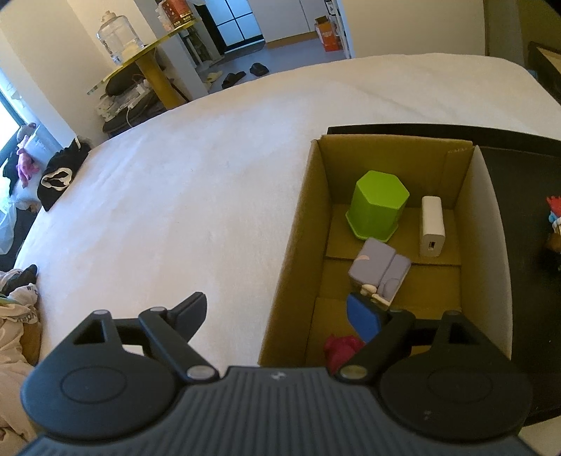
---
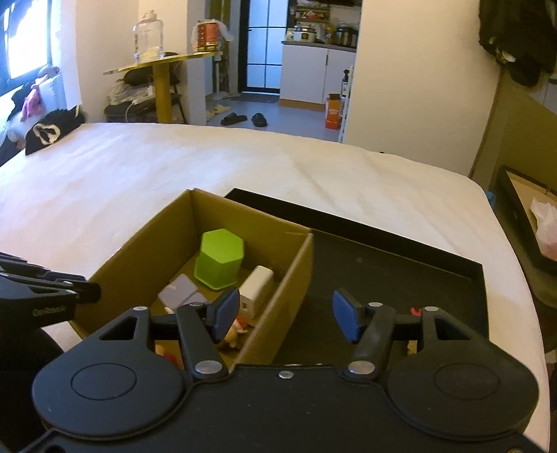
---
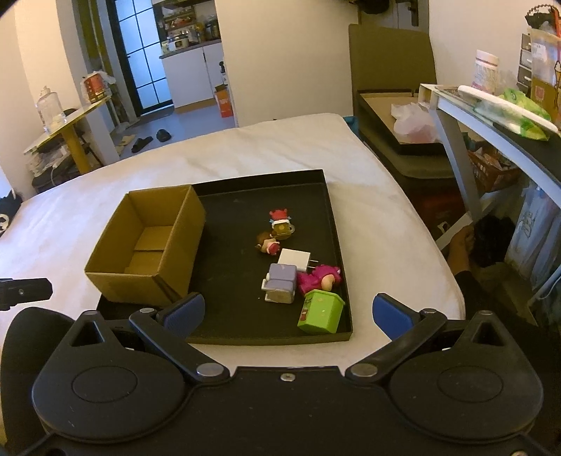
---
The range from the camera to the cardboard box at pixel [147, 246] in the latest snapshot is 46 centimetres.
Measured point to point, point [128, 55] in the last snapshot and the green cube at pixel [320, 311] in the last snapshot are 362 centimetres apart.
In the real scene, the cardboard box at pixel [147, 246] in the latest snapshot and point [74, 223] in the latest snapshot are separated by 38 centimetres, point to point.
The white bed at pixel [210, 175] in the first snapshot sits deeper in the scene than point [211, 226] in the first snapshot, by 7 centimetres.
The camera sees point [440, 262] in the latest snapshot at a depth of 37 centimetres.
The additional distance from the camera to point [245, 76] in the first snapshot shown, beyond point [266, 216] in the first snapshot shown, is 153 centimetres.
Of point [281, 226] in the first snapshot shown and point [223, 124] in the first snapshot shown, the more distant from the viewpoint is point [223, 124] in the first snapshot shown.
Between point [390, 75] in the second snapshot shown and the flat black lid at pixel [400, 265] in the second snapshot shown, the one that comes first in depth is the flat black lid at pixel [400, 265] in the second snapshot shown.
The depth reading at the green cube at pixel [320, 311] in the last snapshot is 31 centimetres.
